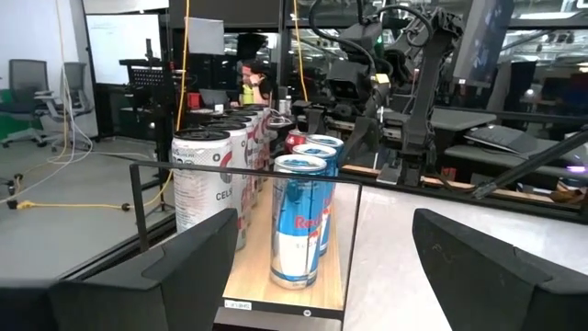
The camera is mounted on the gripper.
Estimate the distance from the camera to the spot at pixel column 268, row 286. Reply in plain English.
Somewhere near 1.0 ft.
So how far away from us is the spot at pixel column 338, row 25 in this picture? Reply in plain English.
Estimated at 10.7 ft.
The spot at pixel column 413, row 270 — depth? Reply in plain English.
The depth is 1.4 ft.
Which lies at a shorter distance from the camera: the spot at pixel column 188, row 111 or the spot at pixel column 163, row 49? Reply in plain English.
The spot at pixel column 188, row 111 is in front.
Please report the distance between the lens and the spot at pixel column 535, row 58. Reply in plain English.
About 10.1 ft.
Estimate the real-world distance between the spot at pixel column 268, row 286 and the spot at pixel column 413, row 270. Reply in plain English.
Straight line: 0.8 ft.
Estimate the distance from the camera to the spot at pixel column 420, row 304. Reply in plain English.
It's roughly 1.2 ft from the lens.
